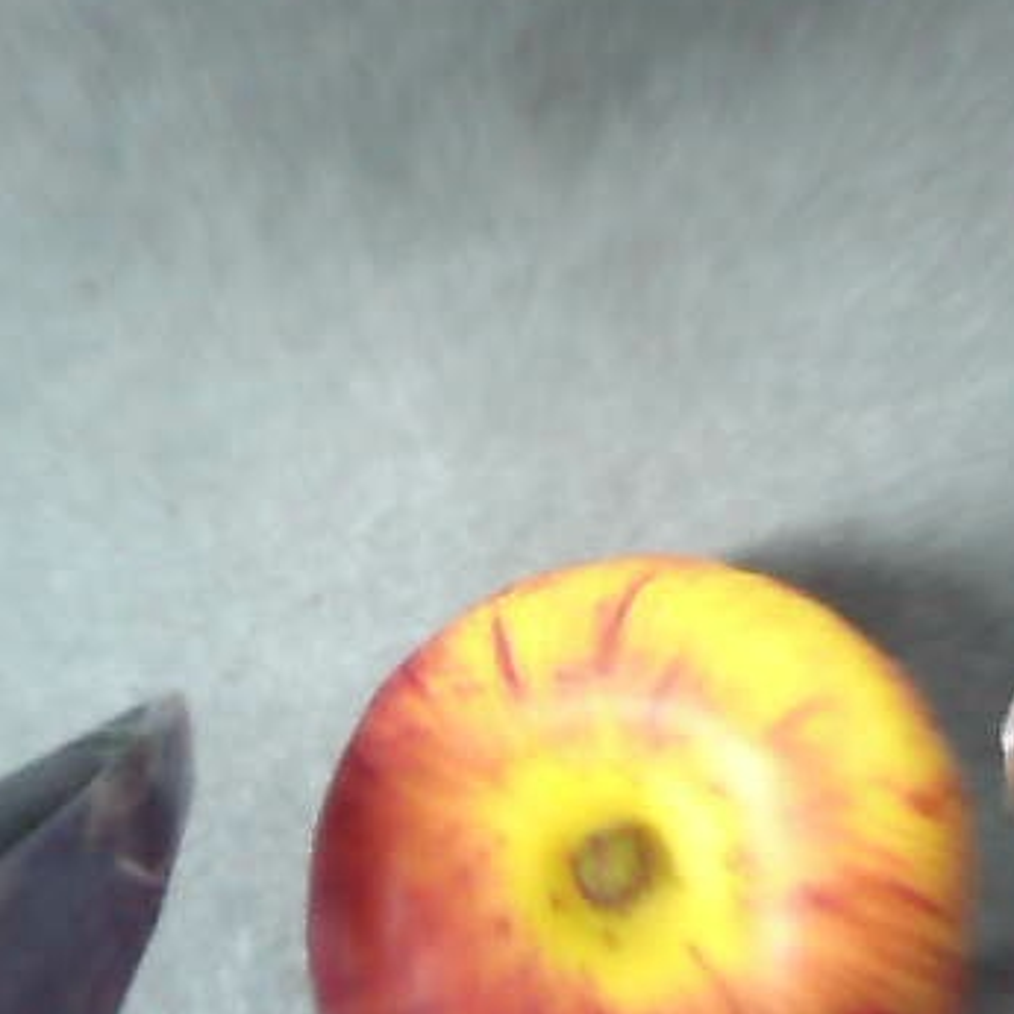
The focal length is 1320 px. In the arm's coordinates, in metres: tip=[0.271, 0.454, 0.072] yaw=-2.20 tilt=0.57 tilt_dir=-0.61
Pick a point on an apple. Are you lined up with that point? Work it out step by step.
Apple: pixel (639, 856)
Spot straight below the gripper: (607, 728)
Error right in the picture ≈ 0.003 m
Error up in the picture ≈ -0.011 m
Picture right, in the arm's axes = (cos(yaw), sin(yaw)) = (cos(-2.20), sin(-2.20)) = (-0.589, -0.808)
Picture up, in the arm's axes = (-sin(yaw), cos(yaw)) = (0.808, -0.589)
Move = error right × picture right + error up × picture up = 0.003 × (-0.589, -0.808) + (-0.011) × (0.808, -0.589) = (-0.011, 0.004) m
New position = tip + move = (0.271, 0.454) + (-0.011, 0.004) = (0.260, 0.458) m
Length of the move = √((-0.011)² + 0.004²) = 0.012 m
Lined up (within 0.02 m)? 0.012 < 0.02, so yes
